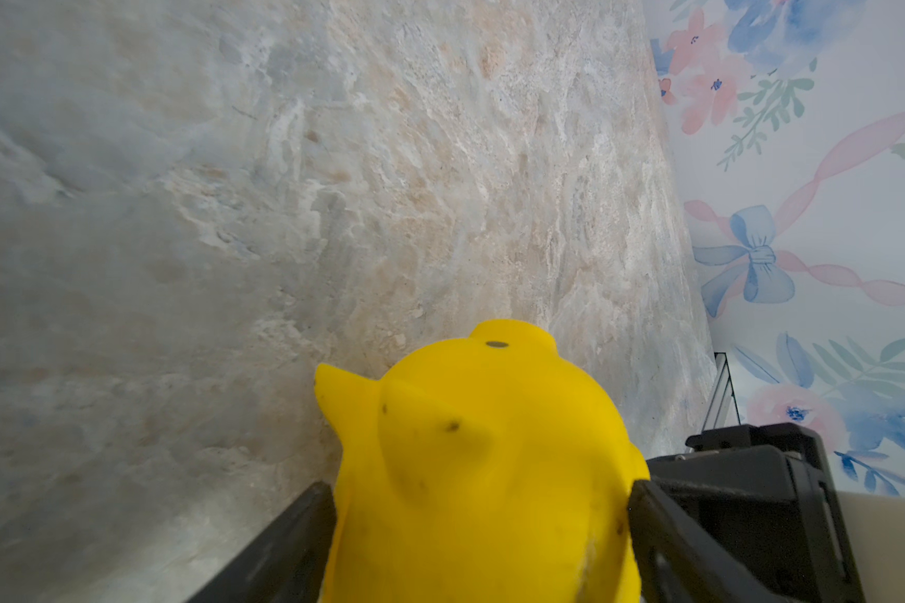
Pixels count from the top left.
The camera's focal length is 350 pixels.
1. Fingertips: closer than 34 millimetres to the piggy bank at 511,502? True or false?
True
